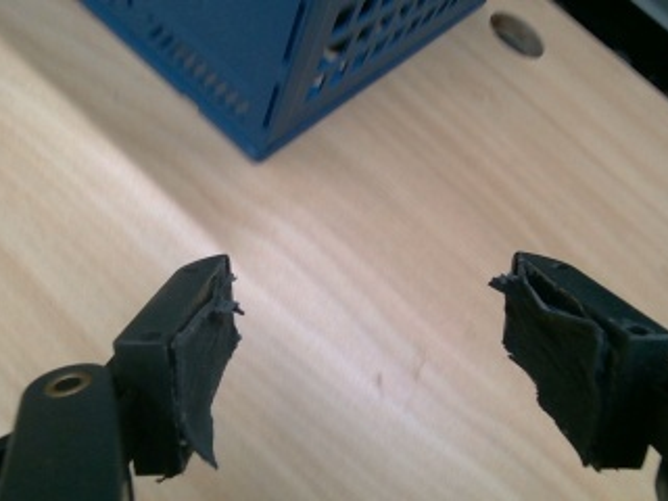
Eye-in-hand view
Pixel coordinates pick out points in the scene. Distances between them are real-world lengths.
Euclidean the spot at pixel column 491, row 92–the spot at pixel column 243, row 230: 20 cm
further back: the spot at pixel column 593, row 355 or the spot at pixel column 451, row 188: the spot at pixel column 451, row 188
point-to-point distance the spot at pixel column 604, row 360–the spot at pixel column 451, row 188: 18 cm
